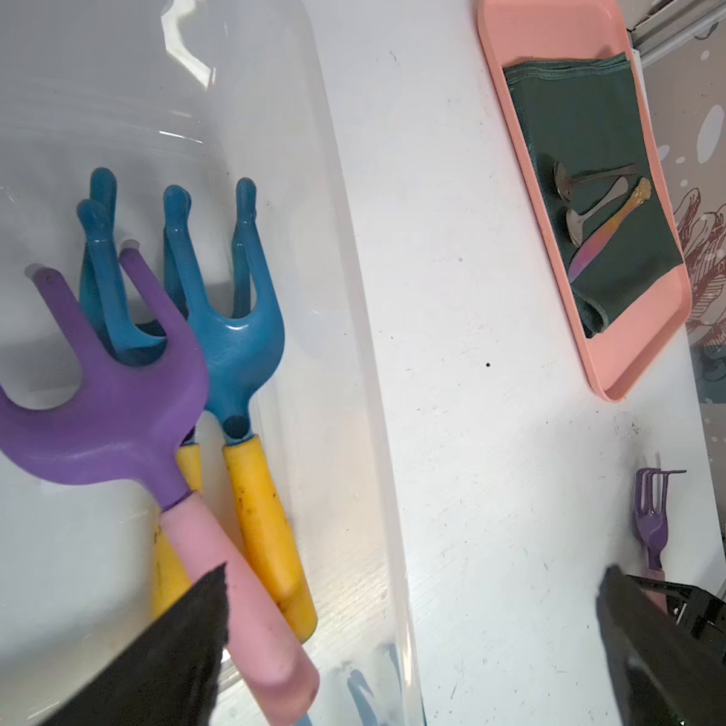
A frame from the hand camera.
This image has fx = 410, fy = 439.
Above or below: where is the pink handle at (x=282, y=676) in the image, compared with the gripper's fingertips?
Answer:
Below
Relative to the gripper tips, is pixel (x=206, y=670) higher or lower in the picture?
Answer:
Lower
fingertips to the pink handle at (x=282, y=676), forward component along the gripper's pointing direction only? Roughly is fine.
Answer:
Around 3 cm
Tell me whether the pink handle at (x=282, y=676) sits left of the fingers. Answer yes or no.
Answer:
Yes
